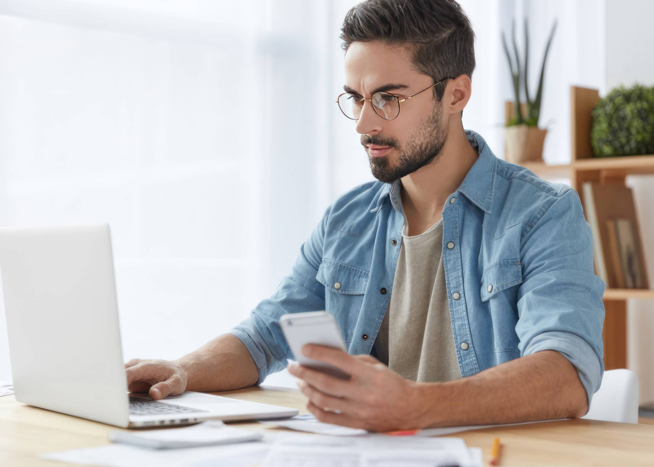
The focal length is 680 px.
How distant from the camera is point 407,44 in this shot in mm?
1479

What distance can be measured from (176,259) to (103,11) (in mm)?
881

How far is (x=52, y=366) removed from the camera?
107 cm

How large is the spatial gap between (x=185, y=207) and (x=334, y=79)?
0.94m

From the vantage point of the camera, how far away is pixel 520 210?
52.7 inches

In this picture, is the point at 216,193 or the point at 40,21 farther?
the point at 216,193

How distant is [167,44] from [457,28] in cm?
126

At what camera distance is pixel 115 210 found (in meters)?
2.29

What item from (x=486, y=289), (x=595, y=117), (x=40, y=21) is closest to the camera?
(x=486, y=289)

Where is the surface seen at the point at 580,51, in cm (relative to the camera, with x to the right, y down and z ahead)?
(121, -87, 326)

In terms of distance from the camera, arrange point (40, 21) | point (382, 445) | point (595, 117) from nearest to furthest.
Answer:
1. point (382, 445)
2. point (40, 21)
3. point (595, 117)

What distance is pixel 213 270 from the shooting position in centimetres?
257

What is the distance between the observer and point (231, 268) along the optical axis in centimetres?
263

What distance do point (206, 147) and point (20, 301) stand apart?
151 centimetres

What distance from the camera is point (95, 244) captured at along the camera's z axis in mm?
914

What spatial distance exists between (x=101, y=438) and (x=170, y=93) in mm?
1735

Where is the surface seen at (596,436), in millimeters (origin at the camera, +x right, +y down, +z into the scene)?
(380, 287, 959)

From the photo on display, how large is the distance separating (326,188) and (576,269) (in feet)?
6.14

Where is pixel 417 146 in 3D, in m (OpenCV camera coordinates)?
(0.20, -0.19, 1.50)

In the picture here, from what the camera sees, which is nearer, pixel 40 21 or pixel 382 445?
pixel 382 445

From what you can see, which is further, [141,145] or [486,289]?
[141,145]

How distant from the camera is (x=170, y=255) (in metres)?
2.45

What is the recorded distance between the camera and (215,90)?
2.58 metres
